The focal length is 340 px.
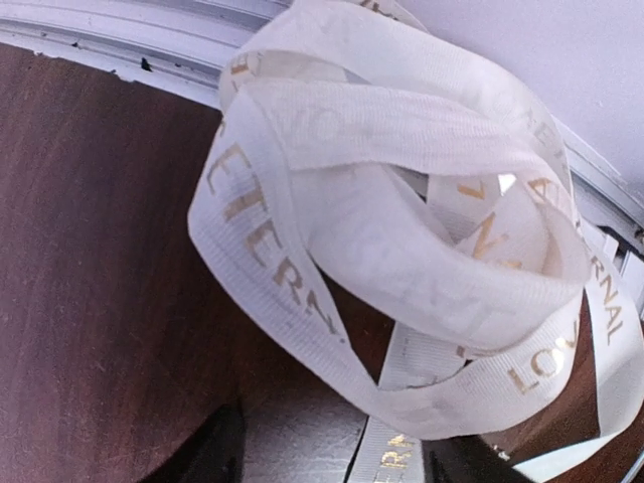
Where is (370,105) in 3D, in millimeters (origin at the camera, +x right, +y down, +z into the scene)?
(10, -32, 76)

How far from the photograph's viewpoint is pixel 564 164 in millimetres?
88

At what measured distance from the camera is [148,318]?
0.09m

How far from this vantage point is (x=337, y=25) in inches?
3.07

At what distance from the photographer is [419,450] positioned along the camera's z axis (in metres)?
0.10

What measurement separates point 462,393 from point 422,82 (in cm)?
8.3

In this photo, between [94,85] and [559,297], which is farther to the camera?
[94,85]

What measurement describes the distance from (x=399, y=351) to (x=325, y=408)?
1.12 inches

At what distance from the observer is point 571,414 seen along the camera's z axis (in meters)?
0.10

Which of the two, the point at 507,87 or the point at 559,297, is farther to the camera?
the point at 507,87

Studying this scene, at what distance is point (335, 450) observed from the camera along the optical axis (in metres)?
0.10

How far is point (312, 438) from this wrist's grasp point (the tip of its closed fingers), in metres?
0.01

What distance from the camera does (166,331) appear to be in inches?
3.66

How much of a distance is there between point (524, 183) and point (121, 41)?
13.5 centimetres

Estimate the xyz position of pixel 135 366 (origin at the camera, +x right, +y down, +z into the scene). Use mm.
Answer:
(-62, 41, 93)

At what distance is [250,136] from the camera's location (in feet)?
0.23

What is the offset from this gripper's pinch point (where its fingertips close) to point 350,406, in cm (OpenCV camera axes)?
(0.6, -0.4, 0.3)

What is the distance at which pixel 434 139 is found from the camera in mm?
80

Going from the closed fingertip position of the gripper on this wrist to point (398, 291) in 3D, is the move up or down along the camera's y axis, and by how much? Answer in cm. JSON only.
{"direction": "up", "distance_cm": 4.3}

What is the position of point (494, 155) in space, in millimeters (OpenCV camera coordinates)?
(44, -22, 81)

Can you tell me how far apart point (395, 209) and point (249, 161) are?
0.03 metres

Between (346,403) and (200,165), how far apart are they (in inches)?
3.22

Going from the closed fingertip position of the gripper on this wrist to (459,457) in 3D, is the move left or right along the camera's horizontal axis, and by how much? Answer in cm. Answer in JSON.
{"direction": "right", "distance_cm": 2.8}

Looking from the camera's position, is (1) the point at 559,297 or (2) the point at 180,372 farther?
(2) the point at 180,372

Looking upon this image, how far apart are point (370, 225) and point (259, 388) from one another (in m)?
0.06
